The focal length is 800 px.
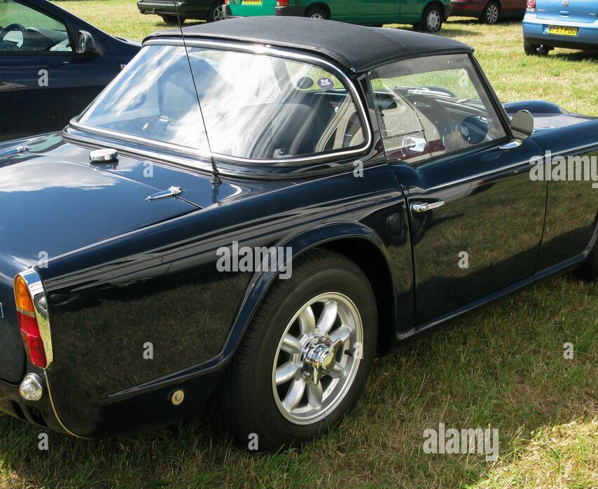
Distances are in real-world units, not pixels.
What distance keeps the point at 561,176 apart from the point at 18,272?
292cm

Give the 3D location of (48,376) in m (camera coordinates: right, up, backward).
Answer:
(-0.75, -0.39, -2.35)

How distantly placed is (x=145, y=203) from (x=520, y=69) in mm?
11167

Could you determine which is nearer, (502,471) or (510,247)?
(502,471)

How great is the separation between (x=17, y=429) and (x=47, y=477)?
35 cm

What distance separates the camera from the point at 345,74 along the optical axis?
3376 mm

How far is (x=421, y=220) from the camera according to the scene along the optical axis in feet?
11.3

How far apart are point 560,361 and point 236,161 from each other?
6.61ft

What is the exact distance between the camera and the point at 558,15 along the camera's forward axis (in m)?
13.6

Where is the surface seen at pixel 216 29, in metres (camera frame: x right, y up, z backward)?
(-0.39, 0.99, -3.76)

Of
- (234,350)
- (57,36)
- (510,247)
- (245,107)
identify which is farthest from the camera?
(57,36)

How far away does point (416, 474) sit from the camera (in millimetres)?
3135

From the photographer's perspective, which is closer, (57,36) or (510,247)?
(510,247)

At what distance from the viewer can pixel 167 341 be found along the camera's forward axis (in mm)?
2585

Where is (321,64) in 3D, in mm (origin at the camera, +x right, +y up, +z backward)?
(90, 749, -3399)

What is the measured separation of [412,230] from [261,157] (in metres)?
0.73

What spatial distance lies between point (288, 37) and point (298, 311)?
1.29m

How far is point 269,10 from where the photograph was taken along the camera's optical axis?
1526 centimetres

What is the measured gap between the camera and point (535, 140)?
4.23 m

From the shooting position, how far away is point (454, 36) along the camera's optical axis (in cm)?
1743

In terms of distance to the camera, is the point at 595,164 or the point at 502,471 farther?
the point at 595,164

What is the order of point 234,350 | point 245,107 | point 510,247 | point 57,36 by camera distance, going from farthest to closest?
point 57,36 > point 510,247 > point 245,107 > point 234,350

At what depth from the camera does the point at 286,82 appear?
11.1 ft
